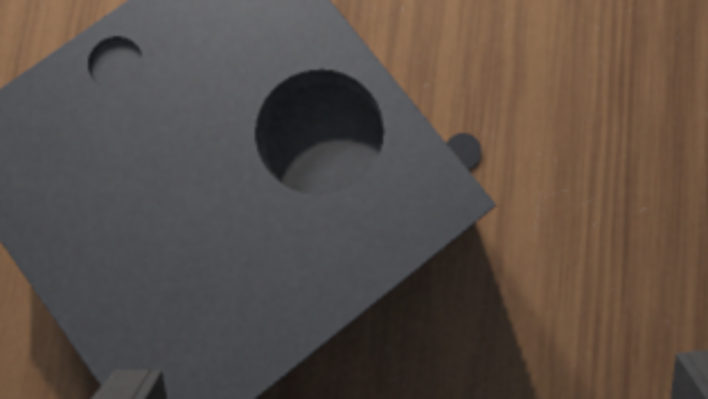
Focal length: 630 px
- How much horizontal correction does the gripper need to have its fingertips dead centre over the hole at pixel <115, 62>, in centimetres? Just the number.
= 17.0
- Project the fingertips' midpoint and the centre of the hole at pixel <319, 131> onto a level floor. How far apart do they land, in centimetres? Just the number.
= 9.2
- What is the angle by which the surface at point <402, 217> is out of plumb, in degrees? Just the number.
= 90
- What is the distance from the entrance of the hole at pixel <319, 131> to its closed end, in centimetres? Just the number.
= 2.2
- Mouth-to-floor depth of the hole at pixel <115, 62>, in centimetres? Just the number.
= 0.3
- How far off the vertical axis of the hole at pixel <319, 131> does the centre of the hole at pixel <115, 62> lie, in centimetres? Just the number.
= 9.3
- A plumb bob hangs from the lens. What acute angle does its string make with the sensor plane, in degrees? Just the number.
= 82
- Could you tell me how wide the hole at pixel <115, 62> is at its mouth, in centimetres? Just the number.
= 2.4
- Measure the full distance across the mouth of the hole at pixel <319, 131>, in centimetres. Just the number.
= 5.5
